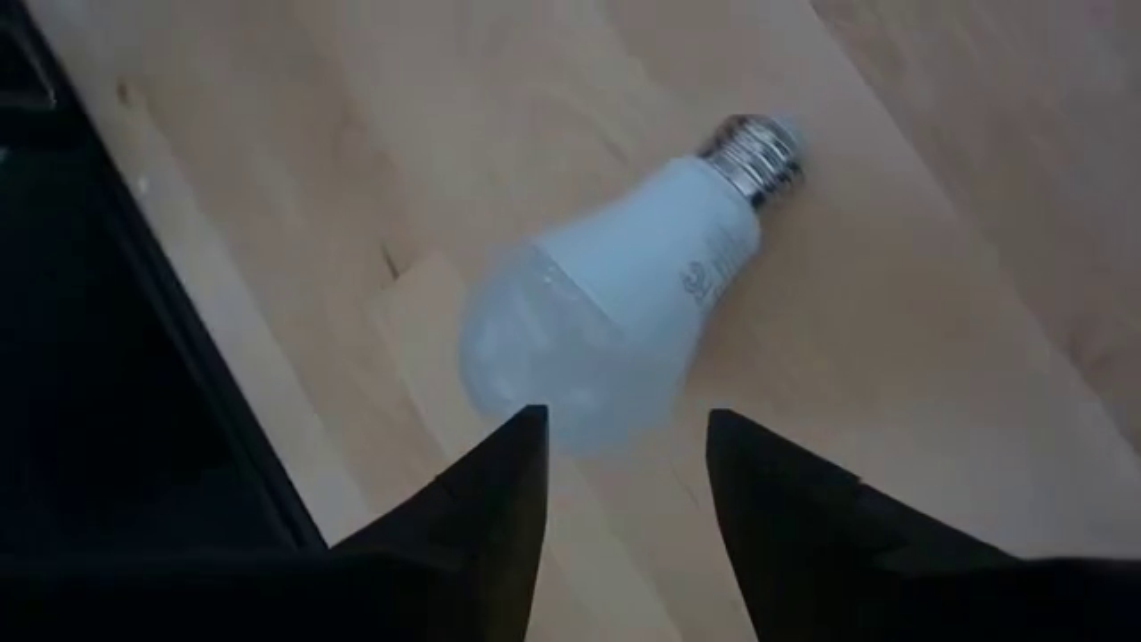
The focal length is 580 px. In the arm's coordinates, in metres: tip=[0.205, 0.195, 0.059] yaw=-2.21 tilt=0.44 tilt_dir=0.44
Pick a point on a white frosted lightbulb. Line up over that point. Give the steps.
White frosted lightbulb: at (598, 321)
Spot straight below the gripper: (661, 394)
Error right in the image ~ -0.013 m
Error up in the image ~ 0.017 m
Image right, in the arm's axes = (cos(yaw), sin(yaw)) = (cos(-2.21), sin(-2.21)) = (-0.597, -0.803)
Image up, in the arm's axes = (-sin(yaw), cos(yaw)) = (0.803, -0.597)
Move = error right * image right + error up * image up = -0.013 * (-0.597, -0.803) + 0.017 * (0.803, -0.597) = (0.021, 0.000) m
New position = tip + move = (0.205, 0.195) + (0.021, 0.000) = (0.226, 0.195) m
Length of the move = sqrt(0.021**2 + 0.000**2) = 0.021 m
Already lined up (within 0.02 m)? 0.021 >= 0.02, so no
